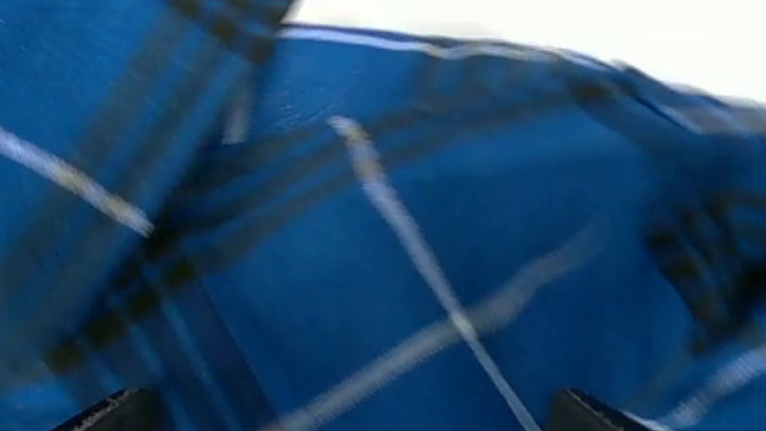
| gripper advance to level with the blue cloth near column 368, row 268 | 3 cm |
